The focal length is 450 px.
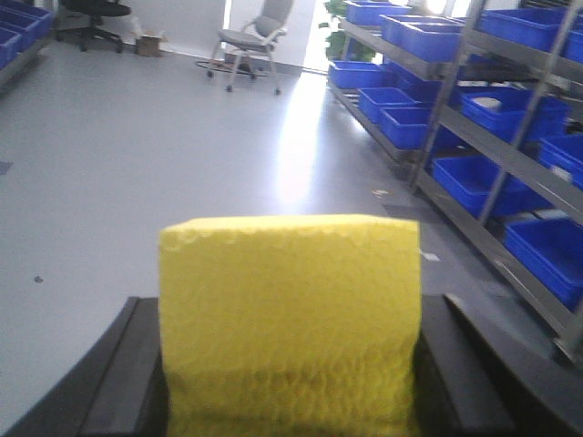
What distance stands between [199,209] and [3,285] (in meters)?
0.876

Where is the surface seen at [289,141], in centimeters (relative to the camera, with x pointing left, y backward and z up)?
(2.0, -328.3, 44.8)

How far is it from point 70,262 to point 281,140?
189.6cm

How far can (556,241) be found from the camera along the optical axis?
82.97 inches

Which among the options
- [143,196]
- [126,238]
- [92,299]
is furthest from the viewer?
[143,196]

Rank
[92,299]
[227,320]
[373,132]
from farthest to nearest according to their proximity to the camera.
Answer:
[373,132] > [92,299] > [227,320]

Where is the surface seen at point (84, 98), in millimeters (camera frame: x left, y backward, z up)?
(1463, -3184, 732)

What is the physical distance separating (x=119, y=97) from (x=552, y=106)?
281.7 centimetres

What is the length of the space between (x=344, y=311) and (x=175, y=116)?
132.32 inches

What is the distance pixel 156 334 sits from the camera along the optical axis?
0.302 ft

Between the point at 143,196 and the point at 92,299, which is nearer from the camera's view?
the point at 92,299

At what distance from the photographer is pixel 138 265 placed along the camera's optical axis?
171.1 cm

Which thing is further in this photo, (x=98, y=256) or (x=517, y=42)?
(x=517, y=42)

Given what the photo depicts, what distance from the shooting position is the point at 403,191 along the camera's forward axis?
2.867 metres

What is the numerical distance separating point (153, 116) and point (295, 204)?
138.0cm

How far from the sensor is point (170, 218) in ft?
6.724

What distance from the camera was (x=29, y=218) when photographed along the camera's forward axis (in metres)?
1.836

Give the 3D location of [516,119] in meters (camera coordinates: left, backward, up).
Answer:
(-1.105, -2.235, 0.410)

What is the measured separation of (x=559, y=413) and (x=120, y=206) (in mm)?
2153

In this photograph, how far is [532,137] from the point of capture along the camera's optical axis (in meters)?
2.159

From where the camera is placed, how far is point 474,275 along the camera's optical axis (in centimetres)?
213.2

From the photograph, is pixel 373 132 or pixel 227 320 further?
pixel 373 132

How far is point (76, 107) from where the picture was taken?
300.2 centimetres
